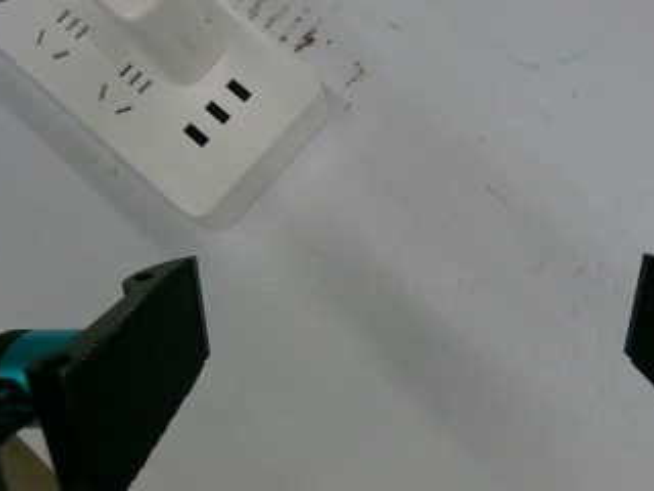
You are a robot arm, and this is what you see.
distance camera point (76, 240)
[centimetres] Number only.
23.3
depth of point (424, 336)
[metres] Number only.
0.209
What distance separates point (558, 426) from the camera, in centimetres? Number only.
19.7
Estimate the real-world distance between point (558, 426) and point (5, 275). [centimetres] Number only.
27.8
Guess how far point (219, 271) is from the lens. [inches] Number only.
8.8
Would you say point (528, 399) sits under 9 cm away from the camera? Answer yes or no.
No.
